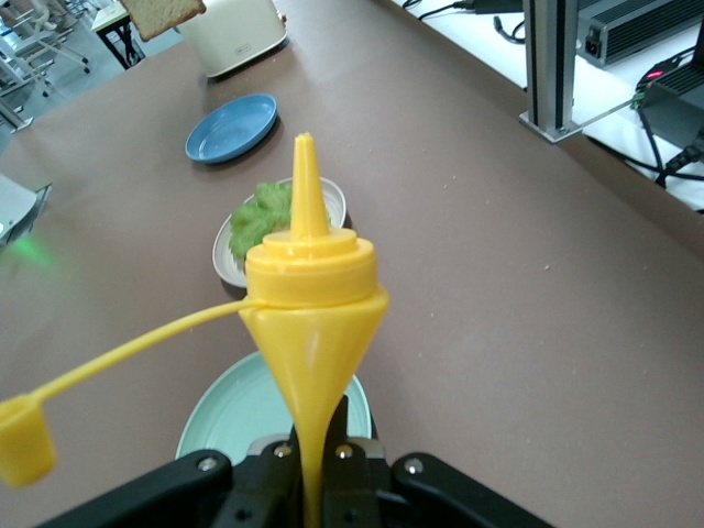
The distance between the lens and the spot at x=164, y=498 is 9.7 cm.
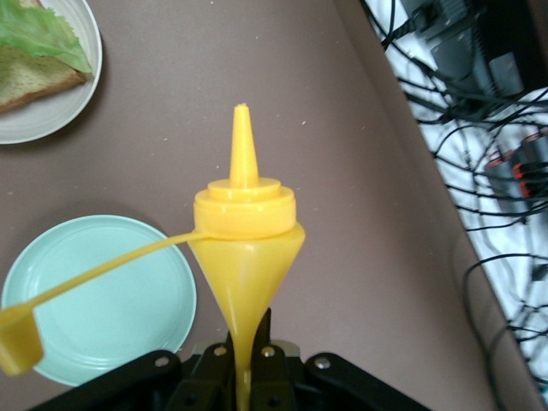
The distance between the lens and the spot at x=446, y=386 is 52.0 cm.
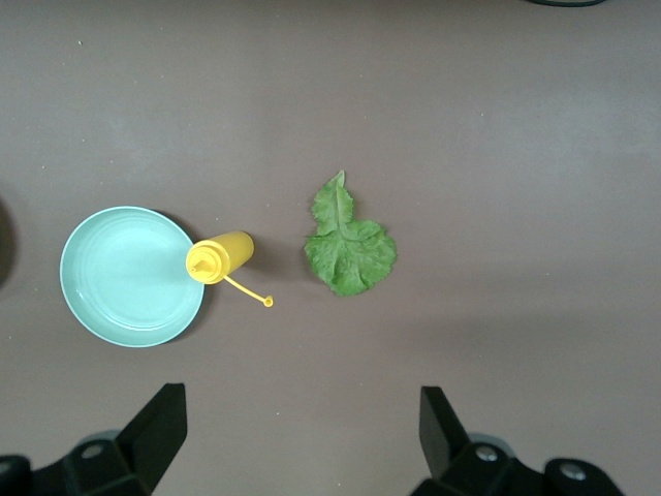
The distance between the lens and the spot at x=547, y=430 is 60.2 cm.
